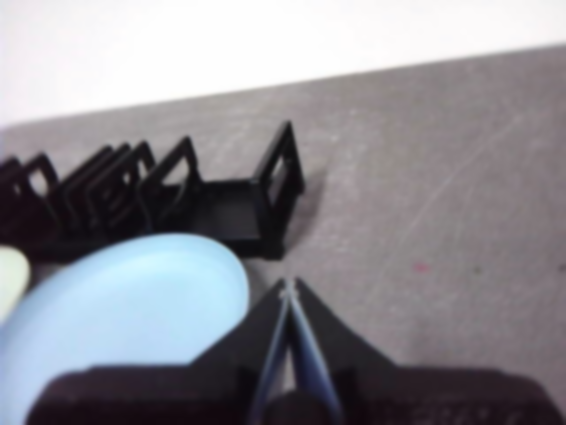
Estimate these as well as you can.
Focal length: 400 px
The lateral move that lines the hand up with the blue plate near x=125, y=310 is 0.136 m left.
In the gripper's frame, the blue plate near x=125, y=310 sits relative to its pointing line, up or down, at 0.123 m down.
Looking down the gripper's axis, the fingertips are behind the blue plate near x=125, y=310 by 0.173 m.
